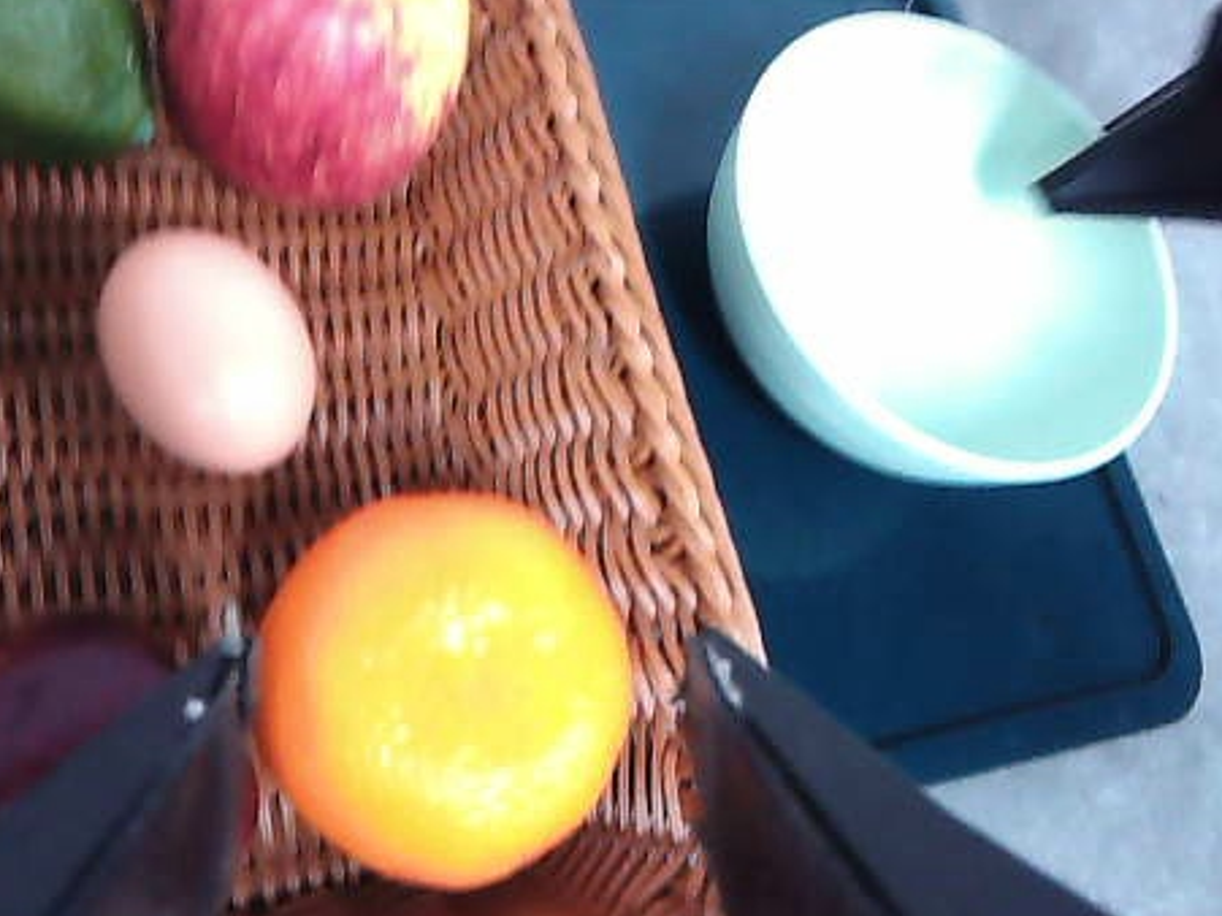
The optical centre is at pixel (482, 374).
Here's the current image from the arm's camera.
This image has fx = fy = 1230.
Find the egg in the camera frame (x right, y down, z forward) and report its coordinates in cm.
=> (-5.9, -0.8, 26.2)
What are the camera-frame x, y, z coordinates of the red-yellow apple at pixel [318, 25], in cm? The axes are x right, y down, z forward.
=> (-3.5, -7.5, 26.4)
